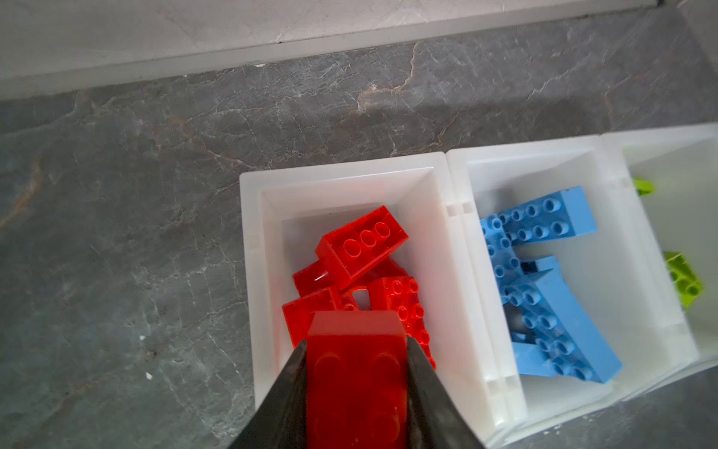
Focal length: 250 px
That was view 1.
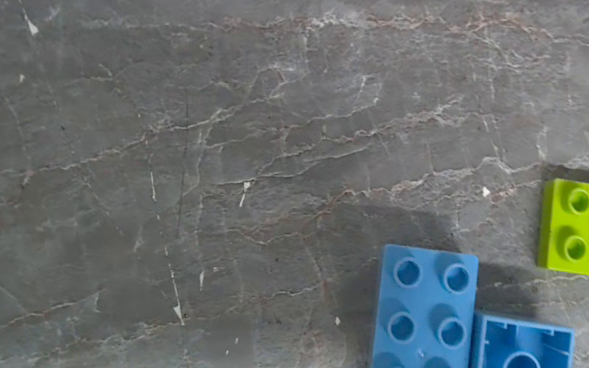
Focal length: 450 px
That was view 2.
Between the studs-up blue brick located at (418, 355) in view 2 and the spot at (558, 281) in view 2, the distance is 64 mm.
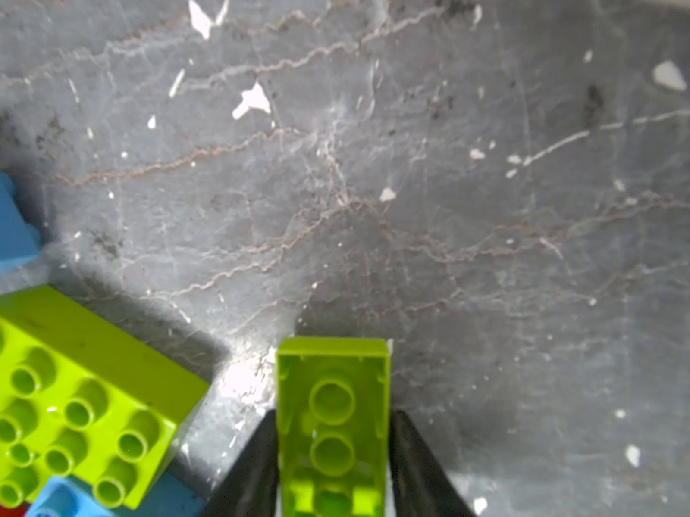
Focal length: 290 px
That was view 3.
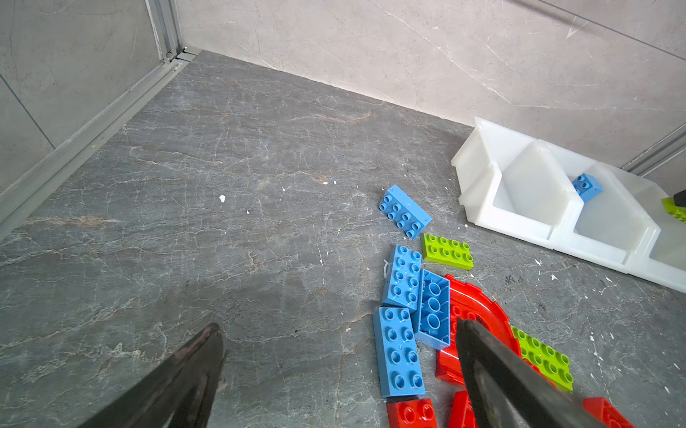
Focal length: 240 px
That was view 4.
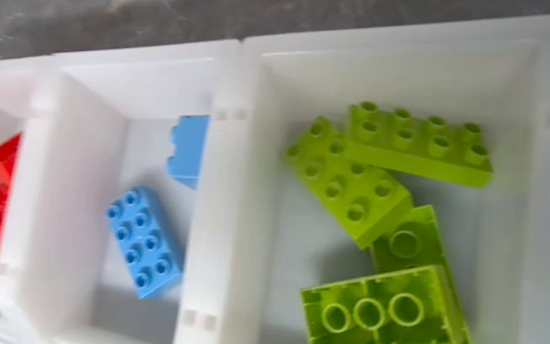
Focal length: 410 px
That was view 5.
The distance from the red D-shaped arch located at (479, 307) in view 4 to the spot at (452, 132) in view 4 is 373 mm.
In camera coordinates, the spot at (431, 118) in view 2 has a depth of 164 mm.
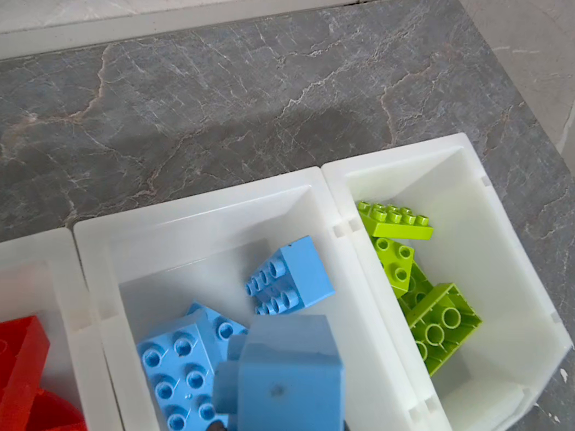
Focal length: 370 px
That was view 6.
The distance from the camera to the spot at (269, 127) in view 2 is 170 mm.
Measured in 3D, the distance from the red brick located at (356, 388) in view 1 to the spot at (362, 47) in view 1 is 281 mm.
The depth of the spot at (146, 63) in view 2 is 178 mm.
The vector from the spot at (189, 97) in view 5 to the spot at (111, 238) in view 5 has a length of 111 mm.
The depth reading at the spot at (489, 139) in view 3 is 82 mm.
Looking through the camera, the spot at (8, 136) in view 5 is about 314 mm away.
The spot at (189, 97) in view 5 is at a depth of 245 mm.
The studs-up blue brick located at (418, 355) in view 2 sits 135 mm from the camera.
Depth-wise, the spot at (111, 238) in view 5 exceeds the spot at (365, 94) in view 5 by 55 mm.
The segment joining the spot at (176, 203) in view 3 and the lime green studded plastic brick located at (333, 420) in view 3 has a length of 76 mm.
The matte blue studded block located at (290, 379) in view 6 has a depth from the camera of 66 mm.
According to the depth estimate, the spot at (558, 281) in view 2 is 150 mm from the camera.
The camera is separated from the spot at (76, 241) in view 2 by 171 mm.
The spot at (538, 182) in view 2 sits 156 mm from the camera.
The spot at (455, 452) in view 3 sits 98 mm from the camera.
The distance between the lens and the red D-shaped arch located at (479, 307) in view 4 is 264 mm.
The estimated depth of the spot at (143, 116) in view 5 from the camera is 285 mm.
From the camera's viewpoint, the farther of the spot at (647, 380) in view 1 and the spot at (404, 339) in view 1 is the spot at (647, 380) in view 1.
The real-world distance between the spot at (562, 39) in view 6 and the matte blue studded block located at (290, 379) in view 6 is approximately 550 mm.
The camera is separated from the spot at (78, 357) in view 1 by 169 mm.
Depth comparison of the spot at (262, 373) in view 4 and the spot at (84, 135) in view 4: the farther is the spot at (84, 135) in view 4.
